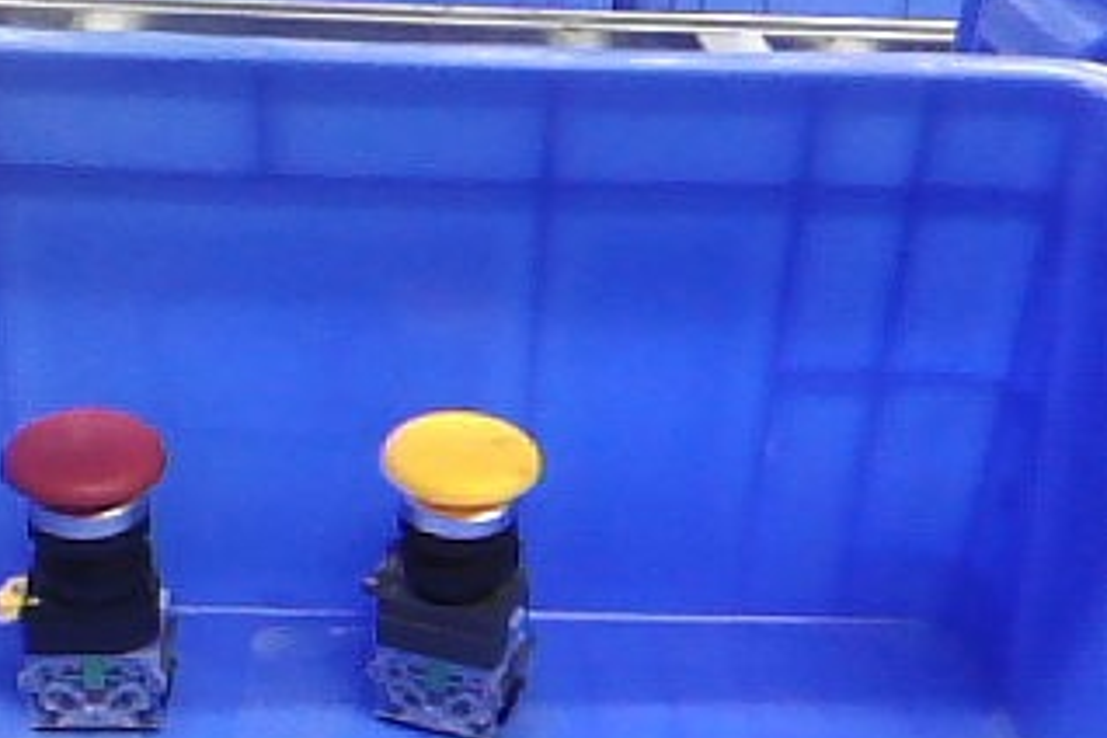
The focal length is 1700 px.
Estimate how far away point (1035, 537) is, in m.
0.428
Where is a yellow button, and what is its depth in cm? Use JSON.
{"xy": [457, 464], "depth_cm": 39.6}
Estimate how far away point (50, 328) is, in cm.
42.4
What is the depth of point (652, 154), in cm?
40.7
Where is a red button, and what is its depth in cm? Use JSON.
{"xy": [81, 457], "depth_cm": 39.2}
